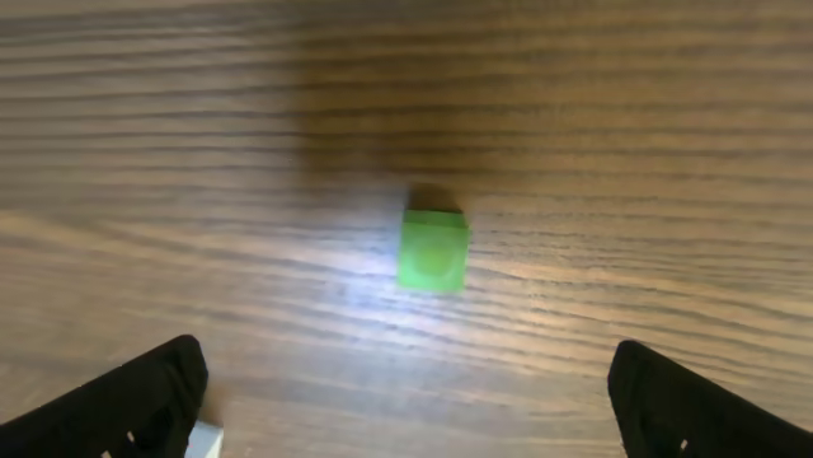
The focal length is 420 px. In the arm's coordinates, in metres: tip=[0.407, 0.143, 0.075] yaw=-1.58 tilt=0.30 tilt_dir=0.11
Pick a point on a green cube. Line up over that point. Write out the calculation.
Green cube: pixel (436, 233)
Where the gripper would land: (413, 275)
Gap right in the picture ≈ 0.008 m
Gap up in the picture ≈ 0.017 m
Picture right, in the arm's axes = (cos(yaw), sin(yaw)) = (cos(-1.58), sin(-1.58)) = (-0.009, -1.000)
Picture up, in the arm's axes = (-sin(yaw), cos(yaw)) = (1.000, -0.009)
Move = gap right · picture right + gap up · picture up = 0.008 · (-0.009, -1.000) + 0.017 · (1.000, -0.009) = (0.017, -0.008) m
Goal = tip + move = (0.407, 0.143) + (0.017, -0.008) = (0.424, 0.135) m
Distance to move = √(0.017² + (-0.008)²) = 0.019 m
Lined up before the move (within 0.02 m)? 0.019 < 0.02, so yes
